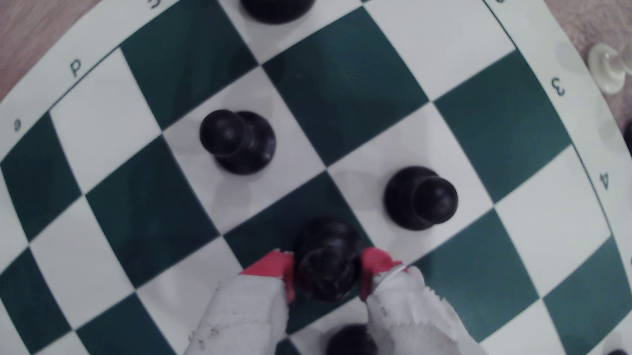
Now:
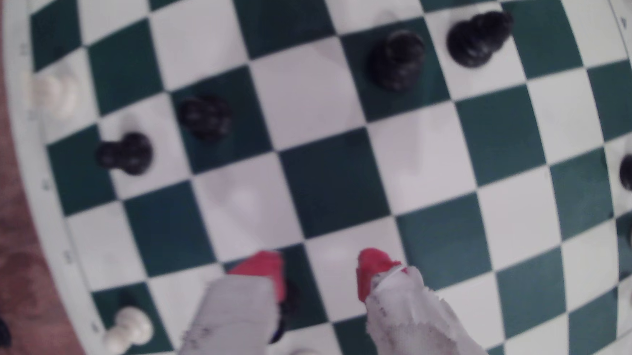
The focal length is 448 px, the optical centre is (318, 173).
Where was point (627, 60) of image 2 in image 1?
[609, 241]
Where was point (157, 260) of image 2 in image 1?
out of view
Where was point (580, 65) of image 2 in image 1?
[532, 301]
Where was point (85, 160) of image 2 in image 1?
out of view
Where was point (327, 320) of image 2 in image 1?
out of view
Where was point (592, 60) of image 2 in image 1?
[552, 282]
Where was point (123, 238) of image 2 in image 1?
out of view
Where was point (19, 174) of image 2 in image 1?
out of view
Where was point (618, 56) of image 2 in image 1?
[595, 244]
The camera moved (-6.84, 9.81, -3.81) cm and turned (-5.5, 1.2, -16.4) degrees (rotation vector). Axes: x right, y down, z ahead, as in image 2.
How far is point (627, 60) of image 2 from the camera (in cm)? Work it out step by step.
In image 1: (609, 241)
Lens distortion: too large to triangulate
Estimated depth ≈ 16.5 cm
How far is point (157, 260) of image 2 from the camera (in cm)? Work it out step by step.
In image 1: out of view, so can't triangulate
Estimated depth ≈ 17.8 cm
